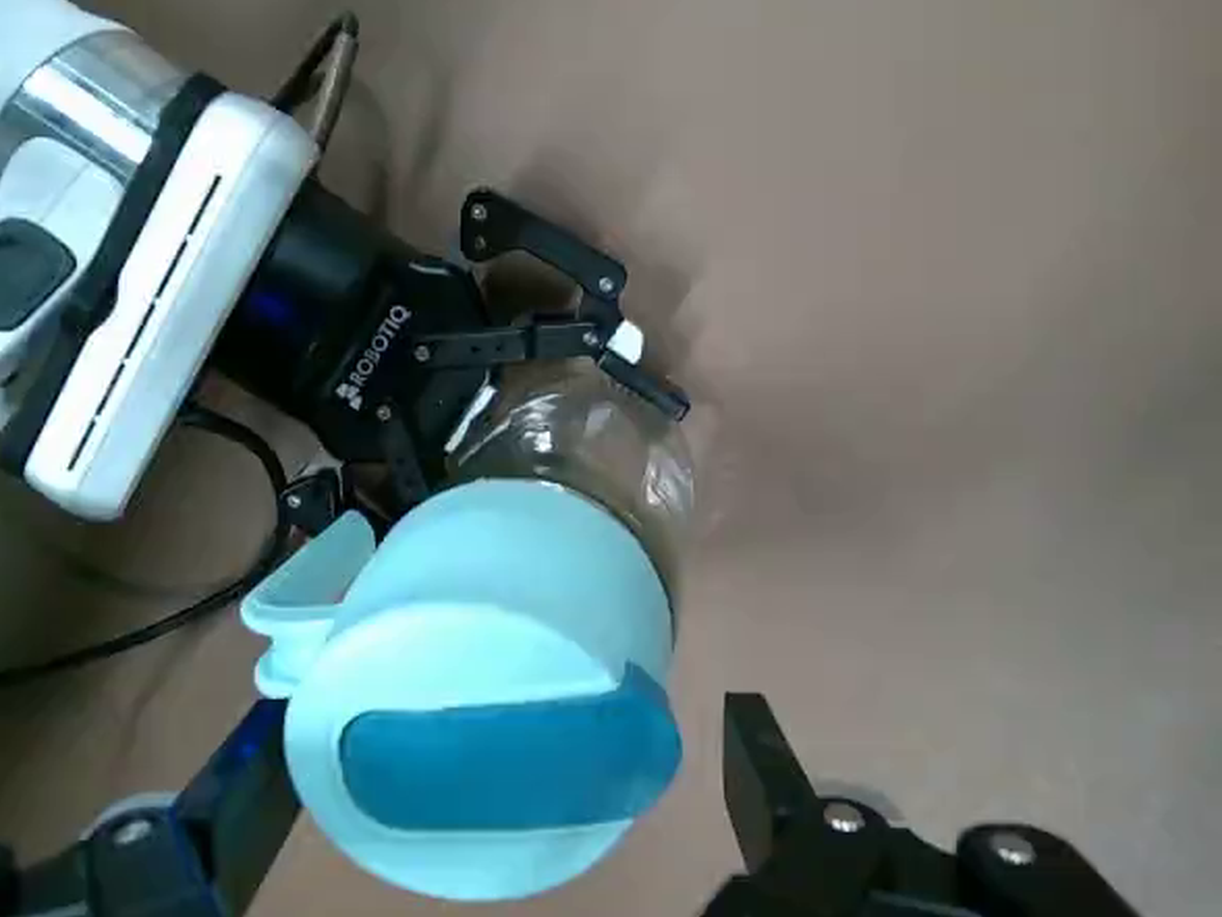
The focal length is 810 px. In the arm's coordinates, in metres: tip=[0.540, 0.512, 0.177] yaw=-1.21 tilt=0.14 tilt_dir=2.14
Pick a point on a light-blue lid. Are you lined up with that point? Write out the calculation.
Light-blue lid: at (486, 685)
Where the gripper would land: (516, 710)
Error right in the picture ≈ 0.002 m
Error up in the picture ≈ 0.020 m
Picture right, in the arm's axes = (cos(yaw), sin(yaw)) = (cos(-1.21), sin(-1.21)) = (0.353, -0.936)
Picture up, in the arm's axes = (-sin(yaw), cos(yaw)) = (0.936, 0.353)
Move = error right * picture right + error up * picture up = 0.002 * (0.353, -0.936) + 0.020 * (0.936, 0.353) = (0.019, 0.005) m
New position = tip + move = (0.540, 0.512) + (0.019, 0.005) = (0.559, 0.517) m
Length of the move = sqrt(0.019^2 + 0.005^2) = 0.01965 m
Lined up (within 0.02 m)? 0.01965 < 0.02, so yes
